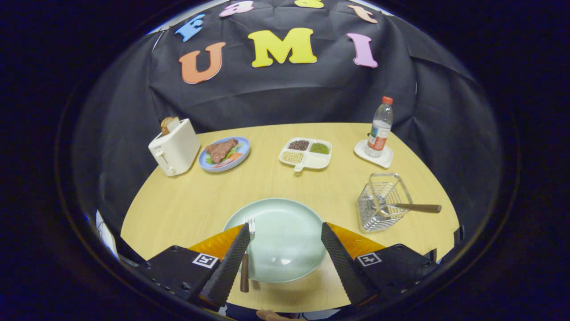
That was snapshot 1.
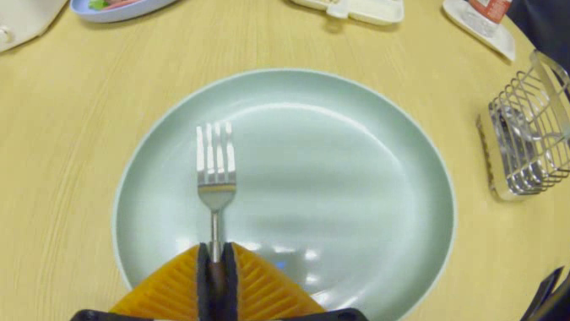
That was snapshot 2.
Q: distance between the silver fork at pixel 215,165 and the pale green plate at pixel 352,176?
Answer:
8.9 cm.
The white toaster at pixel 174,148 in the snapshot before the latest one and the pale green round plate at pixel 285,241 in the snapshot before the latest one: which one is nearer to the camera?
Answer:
The pale green round plate.
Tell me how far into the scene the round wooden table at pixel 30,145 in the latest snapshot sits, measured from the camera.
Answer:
15.9 cm.
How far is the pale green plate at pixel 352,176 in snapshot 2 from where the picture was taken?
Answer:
17.6 cm.
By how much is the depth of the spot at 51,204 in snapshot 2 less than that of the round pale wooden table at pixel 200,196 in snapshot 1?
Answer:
18.6 cm.
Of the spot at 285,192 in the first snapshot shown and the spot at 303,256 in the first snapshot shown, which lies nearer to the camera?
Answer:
The spot at 303,256 in the first snapshot shown.
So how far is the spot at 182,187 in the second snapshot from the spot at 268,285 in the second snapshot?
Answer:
8.9 cm.
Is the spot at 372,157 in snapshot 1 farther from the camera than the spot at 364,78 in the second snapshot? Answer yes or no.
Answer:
Yes.
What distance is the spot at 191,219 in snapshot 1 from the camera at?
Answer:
26.3 cm.
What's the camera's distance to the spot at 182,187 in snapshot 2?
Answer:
15.8 cm.
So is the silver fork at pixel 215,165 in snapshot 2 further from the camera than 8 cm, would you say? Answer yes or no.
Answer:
Yes.
